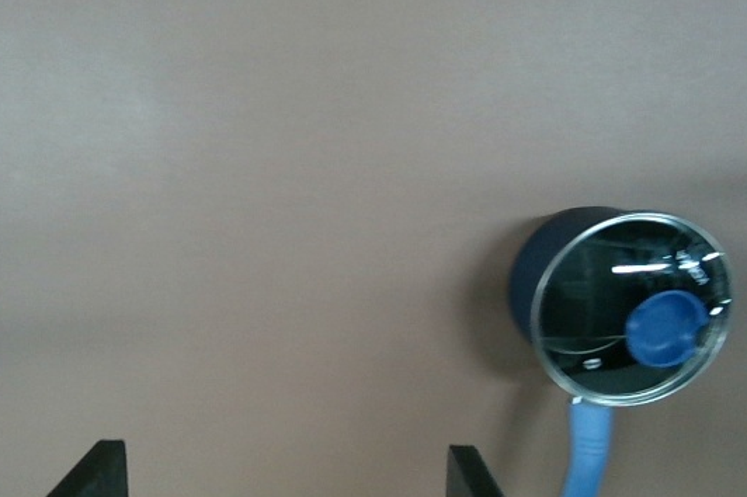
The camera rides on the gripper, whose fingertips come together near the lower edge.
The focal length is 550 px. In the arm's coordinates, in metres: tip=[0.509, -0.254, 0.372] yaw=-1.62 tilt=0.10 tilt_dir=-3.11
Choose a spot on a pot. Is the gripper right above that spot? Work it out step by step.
Pot: pixel (569, 280)
Spot straight below the gripper: (308, 260)
Error right in the picture ≈ 0.246 m
Error up in the picture ≈ -0.018 m
Picture right, in the arm's axes = (cos(yaw), sin(yaw)) = (cos(-1.62), sin(-1.62)) = (-0.049, -0.999)
Picture up, in the arm's axes = (-sin(yaw), cos(yaw)) = (0.999, -0.049)
Move = error right * picture right + error up * picture up = 0.246 * (-0.049, -0.999) + (-0.018) * (0.999, -0.049) = (-0.030, -0.245) m
Goal = tip + move = (0.509, -0.254) + (-0.030, -0.245) = (0.479, -0.499) m
Distance to move = sqrt((-0.030)^2 + (-0.245)^2) = 0.247 m
Lined up (within 0.02 m)? 0.247 >= 0.02, so no
